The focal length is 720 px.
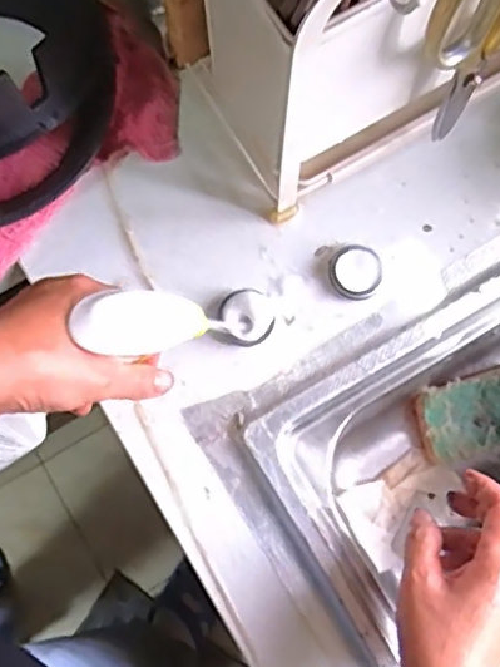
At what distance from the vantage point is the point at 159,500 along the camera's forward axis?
50.6cm

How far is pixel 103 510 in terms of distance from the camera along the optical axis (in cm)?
123.7

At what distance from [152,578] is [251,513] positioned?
2.710 ft

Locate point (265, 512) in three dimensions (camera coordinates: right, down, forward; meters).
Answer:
(0.011, 0.125, 0.503)

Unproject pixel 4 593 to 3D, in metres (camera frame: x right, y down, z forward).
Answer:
(-0.438, 0.464, 1.278)

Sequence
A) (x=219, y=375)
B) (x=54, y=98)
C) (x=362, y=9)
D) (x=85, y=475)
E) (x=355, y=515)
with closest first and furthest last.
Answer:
(x=362, y=9)
(x=54, y=98)
(x=219, y=375)
(x=355, y=515)
(x=85, y=475)

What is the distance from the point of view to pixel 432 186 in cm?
55.3

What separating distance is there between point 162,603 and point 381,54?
1.054 meters

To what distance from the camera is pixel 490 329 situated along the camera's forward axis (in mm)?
549

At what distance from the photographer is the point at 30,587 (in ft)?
4.182

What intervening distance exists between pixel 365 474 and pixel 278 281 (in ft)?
0.776

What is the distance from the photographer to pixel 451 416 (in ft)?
2.220

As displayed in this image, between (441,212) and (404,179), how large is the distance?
0.038 meters

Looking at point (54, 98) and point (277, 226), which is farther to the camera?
point (277, 226)

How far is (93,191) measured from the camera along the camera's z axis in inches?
21.99

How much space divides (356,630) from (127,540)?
828mm

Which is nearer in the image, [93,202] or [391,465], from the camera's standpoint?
[93,202]

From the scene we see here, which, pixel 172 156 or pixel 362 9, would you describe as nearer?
pixel 362 9

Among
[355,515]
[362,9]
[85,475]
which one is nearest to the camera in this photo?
[362,9]

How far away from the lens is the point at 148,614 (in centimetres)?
122.7

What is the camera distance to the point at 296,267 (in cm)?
54.4

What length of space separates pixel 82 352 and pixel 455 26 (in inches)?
10.86

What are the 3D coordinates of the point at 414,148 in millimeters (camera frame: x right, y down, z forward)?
(125, -141, 554)
